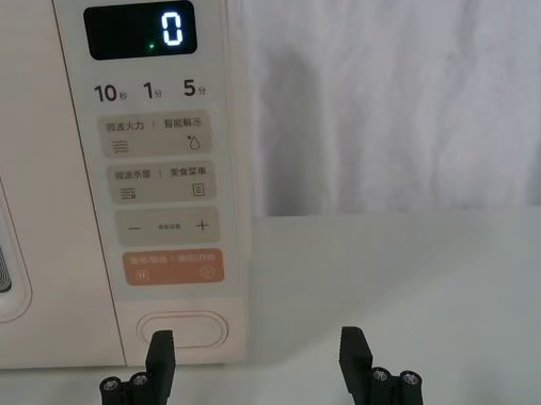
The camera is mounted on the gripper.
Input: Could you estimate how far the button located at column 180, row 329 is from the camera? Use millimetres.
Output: Looks like 266 millimetres.
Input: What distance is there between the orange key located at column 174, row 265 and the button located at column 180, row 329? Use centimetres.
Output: Roughly 4.7 centimetres in a straight line.
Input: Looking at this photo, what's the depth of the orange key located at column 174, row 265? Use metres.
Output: Somewhere near 0.248 metres.
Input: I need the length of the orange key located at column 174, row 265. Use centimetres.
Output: Probably 5.9 centimetres.
